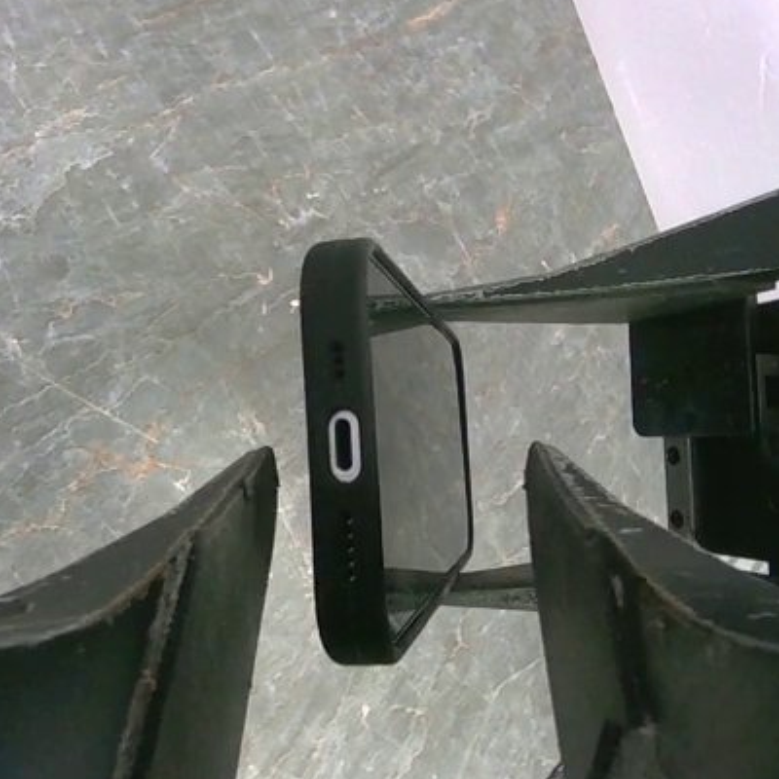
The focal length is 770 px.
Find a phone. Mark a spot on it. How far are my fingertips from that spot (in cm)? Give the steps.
Where the fingertips would meet: pixel (399, 458), depth ≈ 14.9 cm
Phone: pixel (382, 361), depth ≈ 13.6 cm
Ahead = object depth − fingertip depth = 13.6 − 14.9 = -1.3 cm
Right of the fingertips ≈ -0.3 cm
Down from the fingertips ≈ -1.9 cm
Straight-line distance = √(ahead² + right² + down²) = √((-1.3)² + (-0.3)² + (-1.9)²) = 2.3 cm
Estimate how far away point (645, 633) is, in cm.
7.5
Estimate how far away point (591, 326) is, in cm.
67.3
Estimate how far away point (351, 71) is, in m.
0.54
